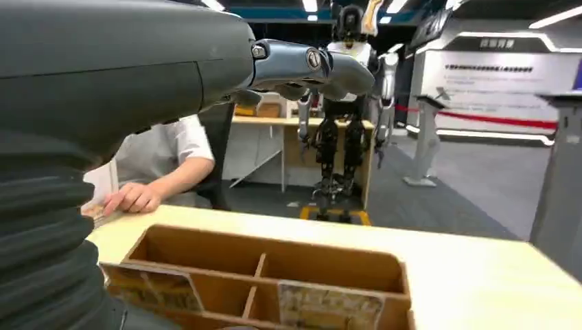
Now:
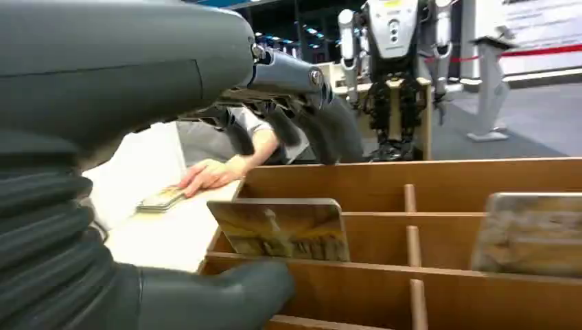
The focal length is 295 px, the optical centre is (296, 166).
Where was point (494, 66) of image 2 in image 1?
[430, 121]
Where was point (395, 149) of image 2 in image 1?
[338, 183]
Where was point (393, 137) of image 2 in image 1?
[337, 172]
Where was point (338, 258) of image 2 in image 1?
[194, 307]
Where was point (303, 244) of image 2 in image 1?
[169, 296]
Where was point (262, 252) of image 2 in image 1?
[142, 298]
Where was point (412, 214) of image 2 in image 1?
[255, 279]
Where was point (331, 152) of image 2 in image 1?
moved
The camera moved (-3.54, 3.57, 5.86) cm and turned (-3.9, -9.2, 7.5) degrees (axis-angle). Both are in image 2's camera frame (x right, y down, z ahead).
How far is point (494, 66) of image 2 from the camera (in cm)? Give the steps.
Match in image 1: (430, 121)
Lens distortion: small
Without the rotation = (430, 121) rotated by (3.9, 9.2, -7.5) degrees = (485, 73)
Shift in x = 485 - 494 = -9 px, too small to triangulate
Depth ~ 212.8 cm
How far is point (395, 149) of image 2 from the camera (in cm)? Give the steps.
Match in image 1: (338, 183)
Lens distortion: small
Without the rotation = (338, 183) rotated by (3.9, 9.2, -7.5) degrees = (388, 154)
Shift in x = 388 - 395 = -7 px, too small to triangulate
Depth ~ 193.6 cm
